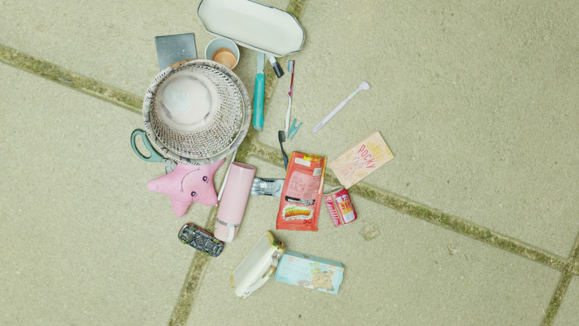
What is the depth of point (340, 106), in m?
1.079
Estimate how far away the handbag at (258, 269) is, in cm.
102.6
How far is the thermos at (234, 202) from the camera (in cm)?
104.6
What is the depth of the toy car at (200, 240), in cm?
107.1
